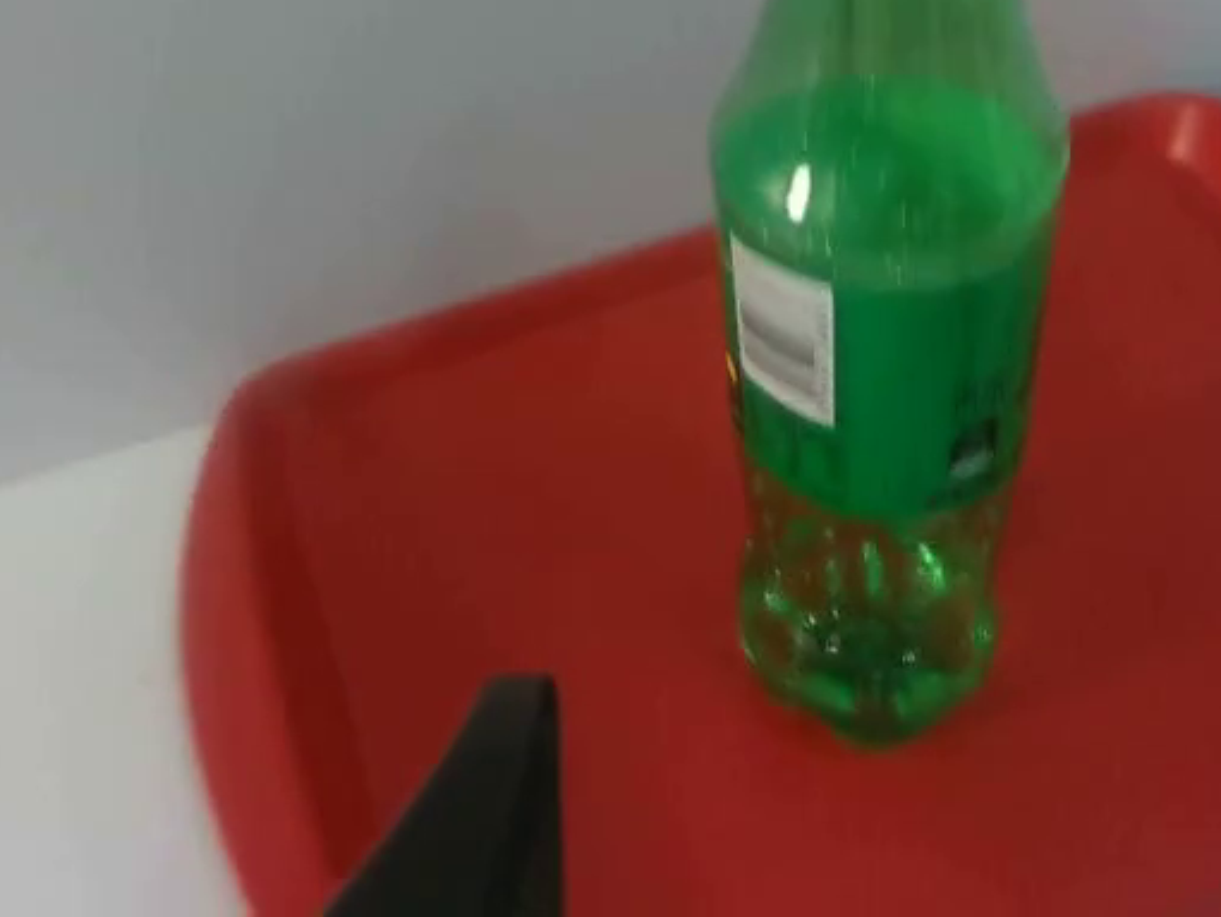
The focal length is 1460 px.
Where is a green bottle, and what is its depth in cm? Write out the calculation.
Pixel: (891, 152)
Endpoints: (724, 256), (1047, 256)
Size in the image = 1047 − 724 = 323 px
True size ≈ 5.7 cm
Distance = focal length × true size ÷ size in the image = 1460 × 5.7 ÷ 323 = 25.8 cm
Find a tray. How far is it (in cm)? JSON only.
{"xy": [460, 496], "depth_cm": 43.1}
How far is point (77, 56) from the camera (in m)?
0.362
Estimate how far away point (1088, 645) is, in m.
0.379
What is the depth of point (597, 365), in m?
0.462
